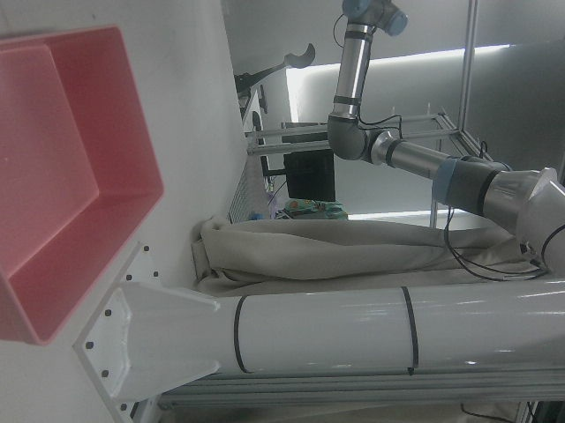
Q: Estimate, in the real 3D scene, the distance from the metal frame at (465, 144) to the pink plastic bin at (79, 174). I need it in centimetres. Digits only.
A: 143.8
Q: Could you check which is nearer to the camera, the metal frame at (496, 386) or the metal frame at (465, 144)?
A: metal frame at (496, 386)
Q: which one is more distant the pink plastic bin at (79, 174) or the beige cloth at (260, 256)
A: beige cloth
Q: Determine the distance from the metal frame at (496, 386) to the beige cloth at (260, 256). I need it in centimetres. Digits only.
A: 54.4
